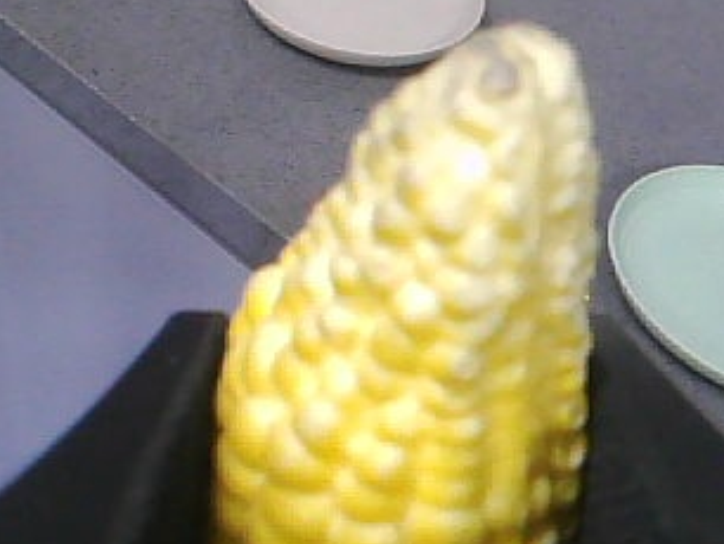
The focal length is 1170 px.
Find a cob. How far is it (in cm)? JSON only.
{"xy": [401, 452], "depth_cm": 9.5}
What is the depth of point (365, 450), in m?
0.095
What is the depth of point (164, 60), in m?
0.850
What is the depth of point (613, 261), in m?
0.729
